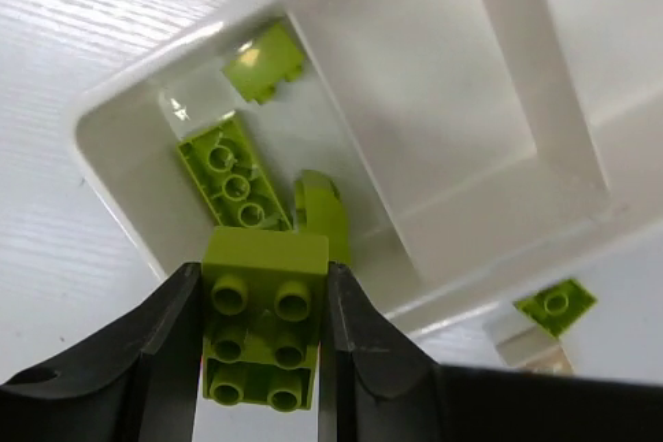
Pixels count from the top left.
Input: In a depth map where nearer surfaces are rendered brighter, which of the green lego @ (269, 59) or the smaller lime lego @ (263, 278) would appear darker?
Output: the green lego
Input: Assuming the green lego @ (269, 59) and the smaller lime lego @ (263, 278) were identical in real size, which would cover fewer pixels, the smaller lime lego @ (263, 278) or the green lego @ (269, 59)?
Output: the green lego
